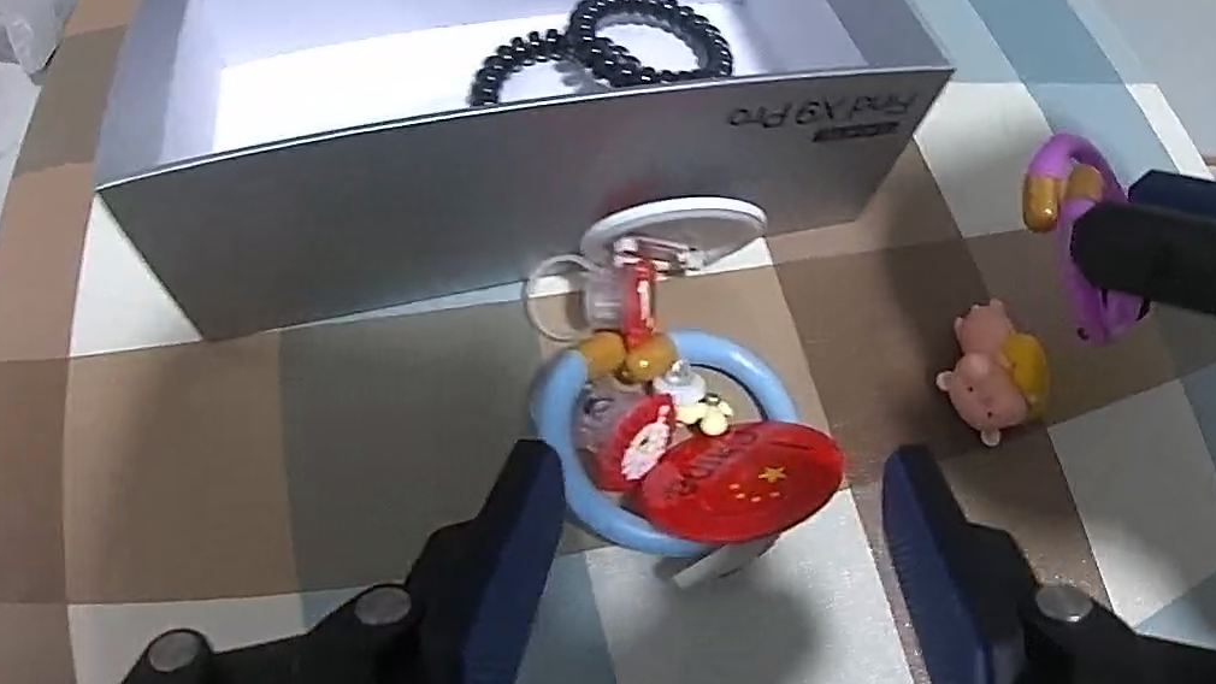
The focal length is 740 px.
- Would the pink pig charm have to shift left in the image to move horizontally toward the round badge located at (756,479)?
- Yes
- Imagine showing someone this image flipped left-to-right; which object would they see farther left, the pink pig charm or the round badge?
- The pink pig charm
